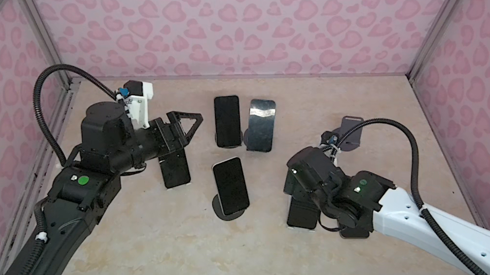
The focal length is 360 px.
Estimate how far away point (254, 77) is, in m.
1.251
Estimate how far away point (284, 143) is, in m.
1.062
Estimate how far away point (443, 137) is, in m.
1.128
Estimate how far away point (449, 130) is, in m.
1.108
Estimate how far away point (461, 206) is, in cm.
94.6
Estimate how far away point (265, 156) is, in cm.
103.1
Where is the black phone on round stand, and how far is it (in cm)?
(229, 175), 83.7 cm
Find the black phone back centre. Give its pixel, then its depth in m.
(227, 110), 0.995 m
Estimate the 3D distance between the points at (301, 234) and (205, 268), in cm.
24.7
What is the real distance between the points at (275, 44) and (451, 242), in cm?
81.2
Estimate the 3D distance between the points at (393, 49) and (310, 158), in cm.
77.0
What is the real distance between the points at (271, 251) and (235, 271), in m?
0.096
